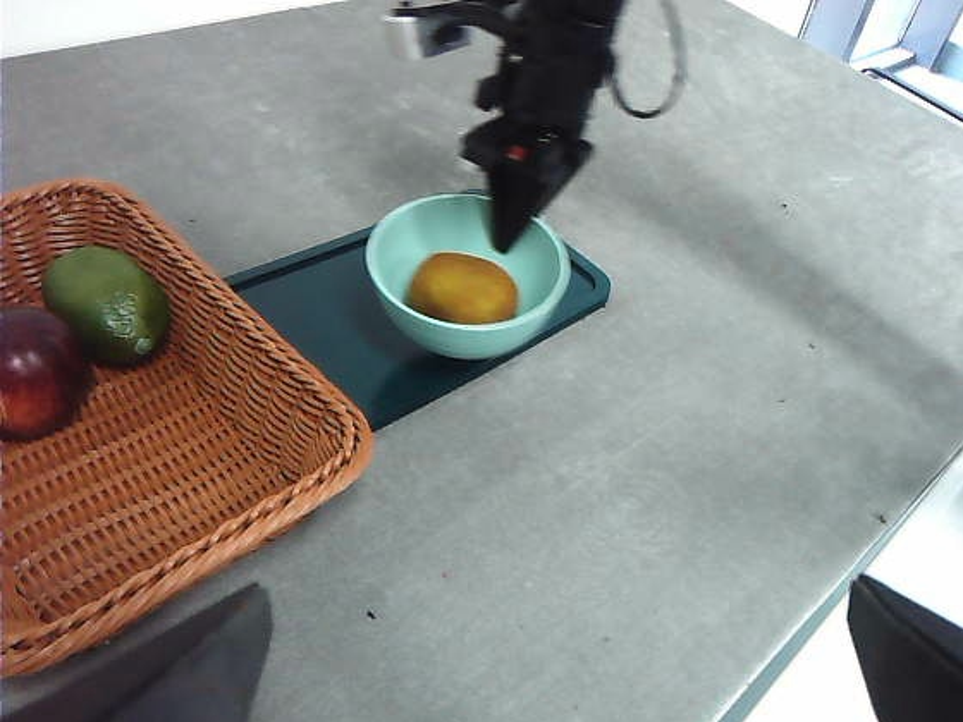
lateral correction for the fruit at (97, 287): 25 cm left.
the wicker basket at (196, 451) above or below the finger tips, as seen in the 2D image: Above.
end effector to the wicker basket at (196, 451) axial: 29 cm.
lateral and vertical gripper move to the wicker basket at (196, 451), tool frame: 20 cm left, 10 cm down.
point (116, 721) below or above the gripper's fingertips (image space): Below.
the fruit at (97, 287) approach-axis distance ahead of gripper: 32 cm.
